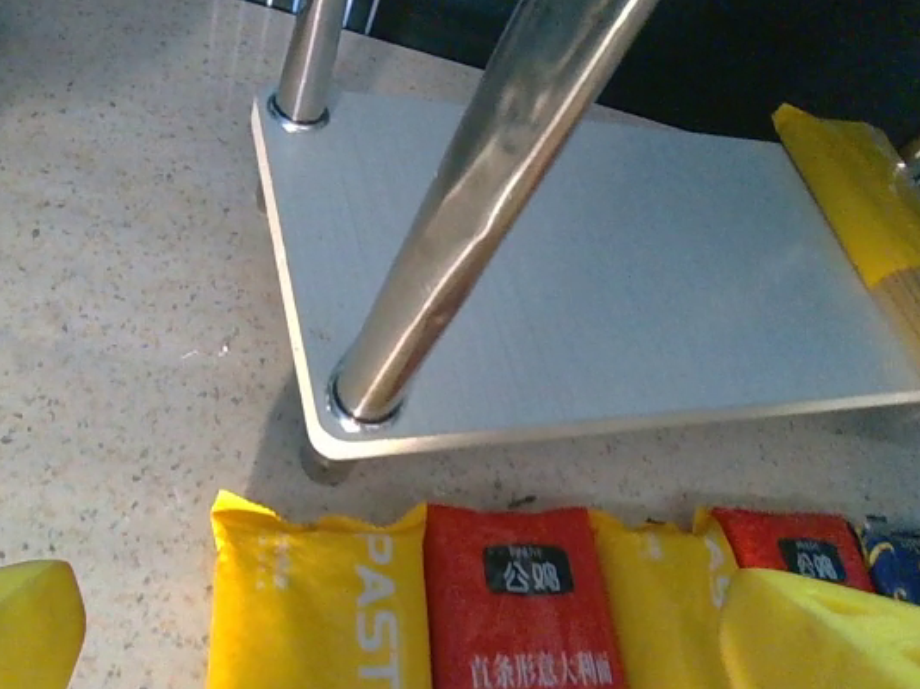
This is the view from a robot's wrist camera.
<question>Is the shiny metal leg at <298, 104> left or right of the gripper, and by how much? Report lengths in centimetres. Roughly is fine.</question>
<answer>left: 5 cm</answer>
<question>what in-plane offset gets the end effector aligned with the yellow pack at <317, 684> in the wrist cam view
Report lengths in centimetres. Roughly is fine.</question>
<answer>left: 3 cm; down: 14 cm</answer>
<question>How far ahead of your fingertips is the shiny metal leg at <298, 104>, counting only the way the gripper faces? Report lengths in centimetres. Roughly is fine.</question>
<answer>about 27 cm</answer>
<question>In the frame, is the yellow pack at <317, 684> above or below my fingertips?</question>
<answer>below</answer>
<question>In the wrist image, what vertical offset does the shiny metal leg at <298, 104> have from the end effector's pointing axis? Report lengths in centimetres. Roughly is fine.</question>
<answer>up: 4 cm</answer>
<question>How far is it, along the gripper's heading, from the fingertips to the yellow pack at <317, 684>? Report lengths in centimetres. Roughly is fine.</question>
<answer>about 9 cm</answer>
